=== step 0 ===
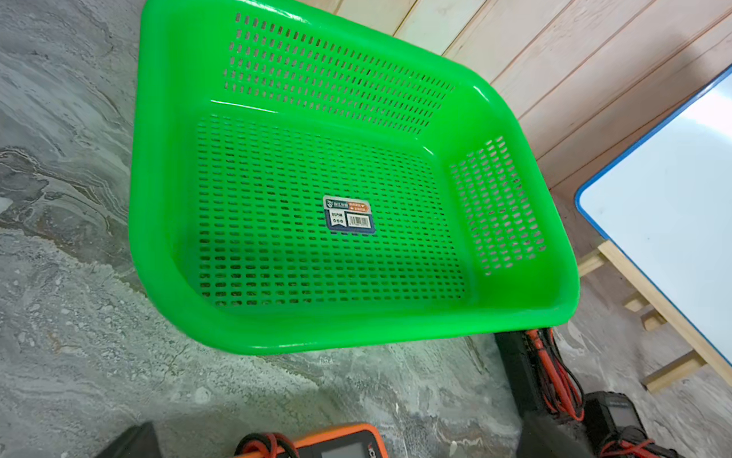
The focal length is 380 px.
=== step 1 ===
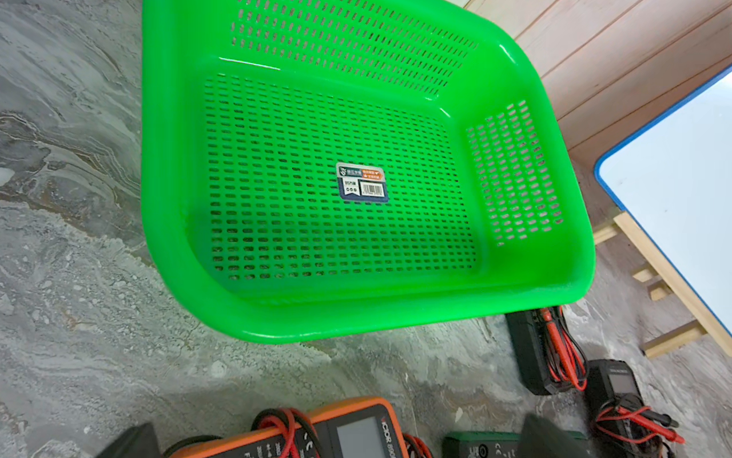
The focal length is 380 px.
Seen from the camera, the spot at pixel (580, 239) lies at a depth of 35.6 cm.
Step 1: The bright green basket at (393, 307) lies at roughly 22.6 cm from the camera.
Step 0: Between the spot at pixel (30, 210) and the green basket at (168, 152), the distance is 11.7 cm.
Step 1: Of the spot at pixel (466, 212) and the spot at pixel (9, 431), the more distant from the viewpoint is the spot at pixel (466, 212).
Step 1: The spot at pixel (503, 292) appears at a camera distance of 27.9 cm.
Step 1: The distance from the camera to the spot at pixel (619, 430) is 40.6 cm.
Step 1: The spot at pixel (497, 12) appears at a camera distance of 43.6 cm.
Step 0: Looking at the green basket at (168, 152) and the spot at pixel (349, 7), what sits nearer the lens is the green basket at (168, 152).
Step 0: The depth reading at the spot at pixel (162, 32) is 23.7 cm.
